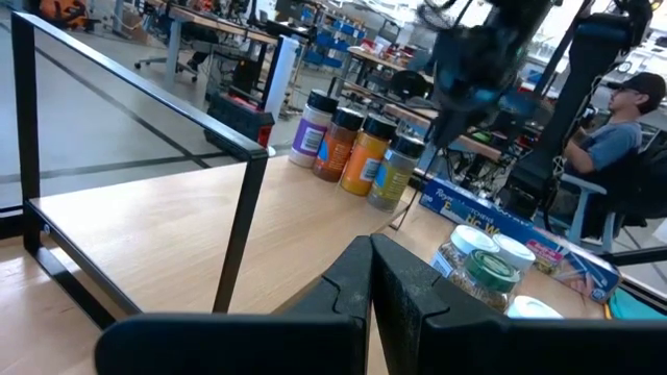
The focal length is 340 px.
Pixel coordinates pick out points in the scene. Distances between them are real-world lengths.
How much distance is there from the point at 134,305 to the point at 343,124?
32.5 centimetres

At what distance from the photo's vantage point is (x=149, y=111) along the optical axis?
2783 millimetres

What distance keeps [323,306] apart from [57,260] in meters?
0.310

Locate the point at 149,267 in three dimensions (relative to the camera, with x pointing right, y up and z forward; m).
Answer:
(-0.133, -0.055, 0.239)

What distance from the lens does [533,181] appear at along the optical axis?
618 millimetres

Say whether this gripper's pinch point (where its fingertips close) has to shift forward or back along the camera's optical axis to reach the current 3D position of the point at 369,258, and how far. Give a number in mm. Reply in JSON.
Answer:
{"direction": "back", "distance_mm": 26}

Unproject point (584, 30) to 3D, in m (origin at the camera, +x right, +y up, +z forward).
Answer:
(0.386, 0.248, 0.519)

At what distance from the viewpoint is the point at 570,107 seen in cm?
56.0

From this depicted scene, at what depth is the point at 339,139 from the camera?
1.519 ft

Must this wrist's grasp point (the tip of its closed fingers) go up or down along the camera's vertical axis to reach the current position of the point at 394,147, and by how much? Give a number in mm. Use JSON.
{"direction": "up", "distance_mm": 74}

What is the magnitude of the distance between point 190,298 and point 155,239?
7.0cm

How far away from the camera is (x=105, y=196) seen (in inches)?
11.46

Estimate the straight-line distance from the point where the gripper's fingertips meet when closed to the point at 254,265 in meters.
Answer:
0.190

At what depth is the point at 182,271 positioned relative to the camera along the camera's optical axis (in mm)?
247

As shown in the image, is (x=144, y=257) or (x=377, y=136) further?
(x=377, y=136)

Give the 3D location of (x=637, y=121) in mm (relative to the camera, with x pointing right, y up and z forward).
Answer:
(1600, 365, 1774)

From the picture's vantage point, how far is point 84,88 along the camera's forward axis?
260.3 cm

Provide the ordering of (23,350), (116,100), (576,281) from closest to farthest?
(23,350) < (576,281) < (116,100)

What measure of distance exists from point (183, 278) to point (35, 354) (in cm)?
9.3

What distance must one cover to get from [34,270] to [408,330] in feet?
1.041

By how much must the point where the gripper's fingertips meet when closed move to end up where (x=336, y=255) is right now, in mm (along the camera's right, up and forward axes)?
(-10, -45, 218)

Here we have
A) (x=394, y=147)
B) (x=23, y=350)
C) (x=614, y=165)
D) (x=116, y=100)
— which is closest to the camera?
(x=23, y=350)

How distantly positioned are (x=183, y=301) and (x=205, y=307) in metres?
0.015

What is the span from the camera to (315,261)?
30.8cm

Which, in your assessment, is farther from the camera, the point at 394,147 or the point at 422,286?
the point at 394,147

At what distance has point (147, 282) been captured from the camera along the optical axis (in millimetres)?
226

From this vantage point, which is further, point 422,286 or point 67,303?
point 67,303
